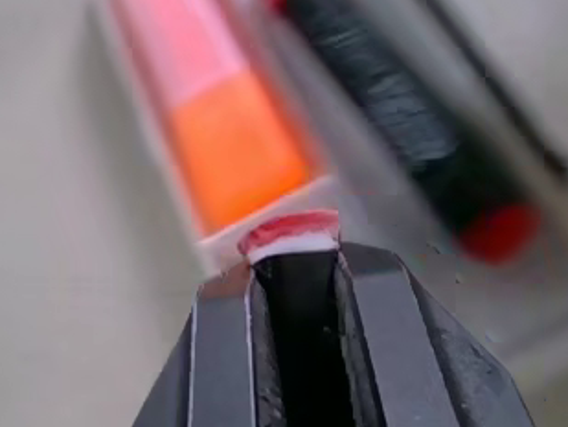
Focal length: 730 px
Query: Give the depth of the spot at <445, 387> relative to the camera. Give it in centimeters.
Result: 6.8cm or so.
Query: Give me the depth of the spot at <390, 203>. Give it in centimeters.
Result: I'd estimate 19.2cm.
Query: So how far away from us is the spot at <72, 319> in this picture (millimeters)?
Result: 193mm.
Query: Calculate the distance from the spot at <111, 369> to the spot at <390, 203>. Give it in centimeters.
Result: About 8.5cm apart.
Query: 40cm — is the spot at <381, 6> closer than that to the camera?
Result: Yes
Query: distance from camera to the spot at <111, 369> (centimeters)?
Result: Roughly 18.5cm.
